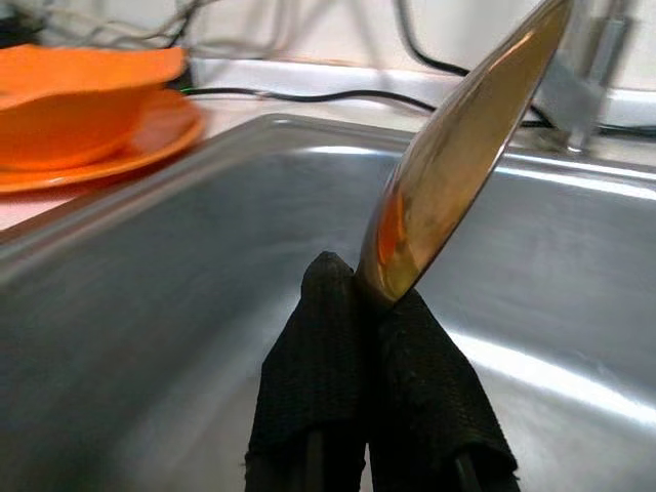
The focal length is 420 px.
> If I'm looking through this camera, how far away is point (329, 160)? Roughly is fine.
approx. 33 cm
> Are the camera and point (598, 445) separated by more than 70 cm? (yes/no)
no
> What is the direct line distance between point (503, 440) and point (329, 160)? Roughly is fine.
approx. 28 cm
